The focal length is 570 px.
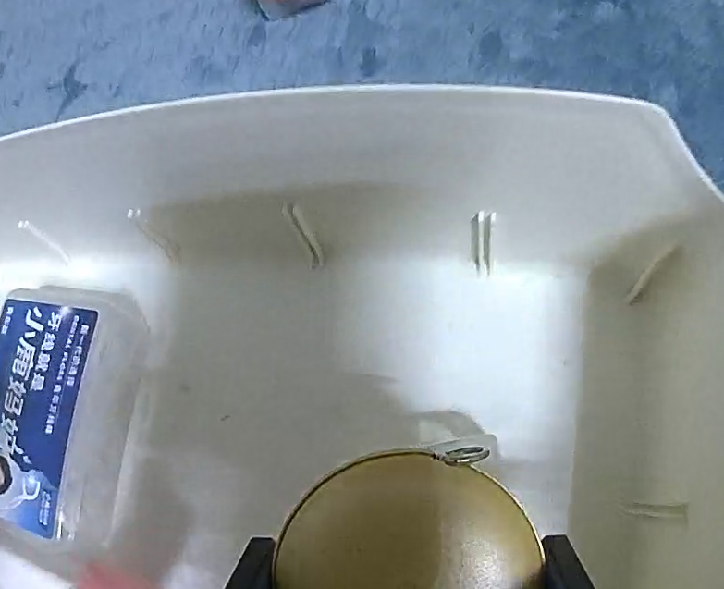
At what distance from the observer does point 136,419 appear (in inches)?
7.62

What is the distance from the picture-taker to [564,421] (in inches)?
6.45

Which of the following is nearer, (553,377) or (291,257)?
(553,377)

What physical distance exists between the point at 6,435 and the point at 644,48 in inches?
11.28

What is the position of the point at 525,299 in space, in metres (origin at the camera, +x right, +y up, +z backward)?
(0.052, -0.001, -0.178)

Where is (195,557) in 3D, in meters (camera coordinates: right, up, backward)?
(-0.058, -0.086, -0.172)

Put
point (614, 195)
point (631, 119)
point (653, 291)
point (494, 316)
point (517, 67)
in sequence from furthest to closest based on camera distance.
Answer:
point (517, 67)
point (494, 316)
point (653, 291)
point (614, 195)
point (631, 119)

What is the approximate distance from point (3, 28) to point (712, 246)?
1.417ft

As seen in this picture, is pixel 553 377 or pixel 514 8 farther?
pixel 514 8

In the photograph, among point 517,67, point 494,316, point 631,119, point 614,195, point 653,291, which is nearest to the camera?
point 631,119

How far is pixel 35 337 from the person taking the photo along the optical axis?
0.18 metres

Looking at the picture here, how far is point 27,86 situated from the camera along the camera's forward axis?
0.912ft

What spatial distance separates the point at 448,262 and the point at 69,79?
0.23 meters

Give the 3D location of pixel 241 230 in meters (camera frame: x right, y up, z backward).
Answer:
(-0.039, 0.022, -0.185)

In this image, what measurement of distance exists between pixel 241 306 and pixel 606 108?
13.6cm

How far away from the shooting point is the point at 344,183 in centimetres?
15.2

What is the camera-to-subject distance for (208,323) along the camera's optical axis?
19.9 centimetres

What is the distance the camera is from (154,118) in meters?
0.13

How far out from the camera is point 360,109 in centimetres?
12.2

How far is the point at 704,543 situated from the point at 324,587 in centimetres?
8.8

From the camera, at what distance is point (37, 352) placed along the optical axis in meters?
0.17

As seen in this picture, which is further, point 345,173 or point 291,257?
point 291,257

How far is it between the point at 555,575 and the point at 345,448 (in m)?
0.10
